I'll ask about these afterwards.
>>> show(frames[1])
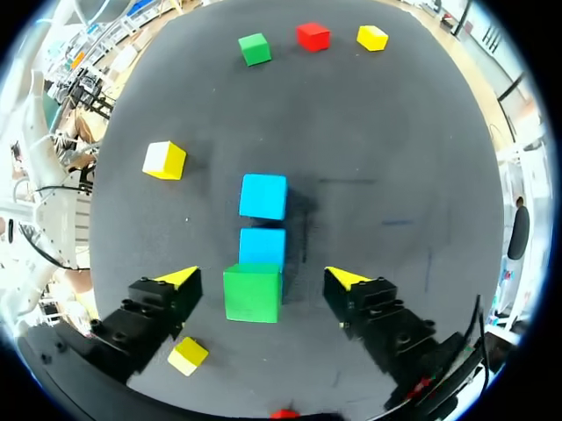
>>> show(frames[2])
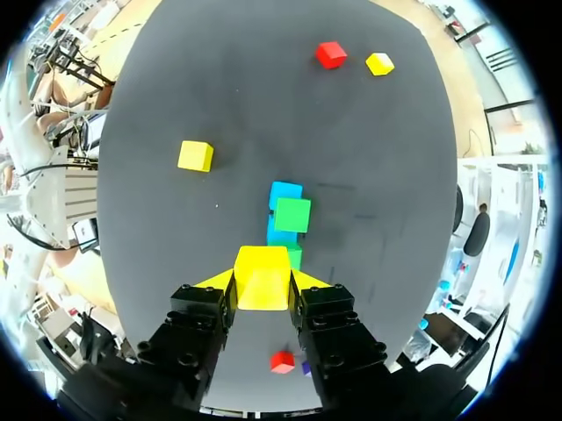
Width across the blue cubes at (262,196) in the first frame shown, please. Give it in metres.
approx. 0.031 m
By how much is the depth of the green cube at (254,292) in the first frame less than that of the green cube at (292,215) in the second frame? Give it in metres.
0.074 m
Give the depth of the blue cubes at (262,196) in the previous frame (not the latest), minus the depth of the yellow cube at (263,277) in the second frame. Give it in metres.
0.035 m
